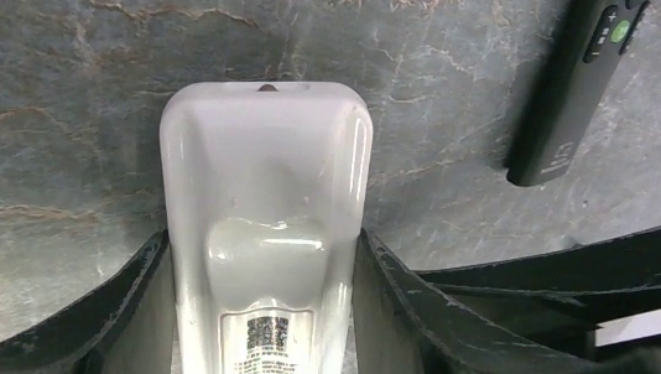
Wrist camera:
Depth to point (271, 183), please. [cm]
13 centimeters.
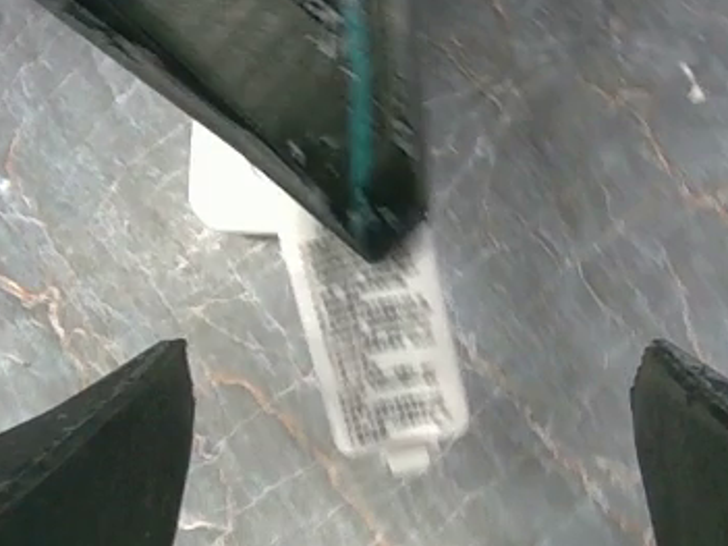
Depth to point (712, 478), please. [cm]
11 centimeters.
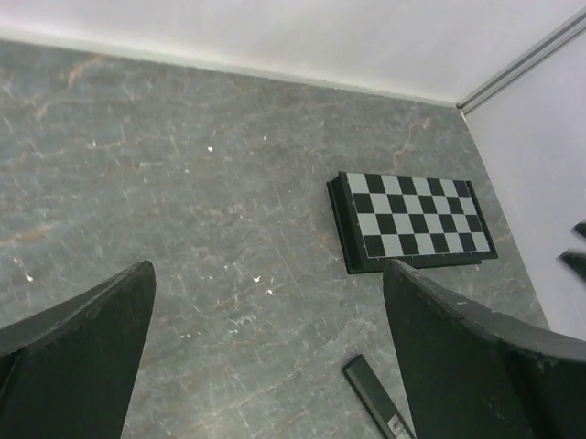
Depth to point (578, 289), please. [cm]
78 centimeters.
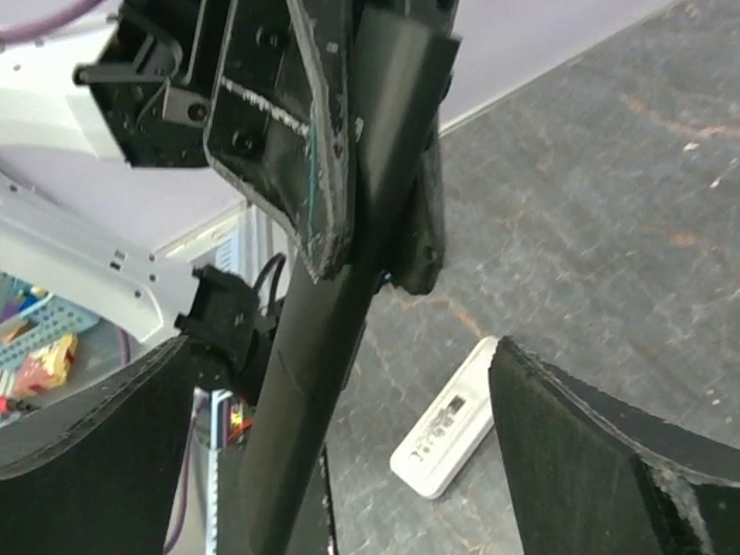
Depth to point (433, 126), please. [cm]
13 centimeters.
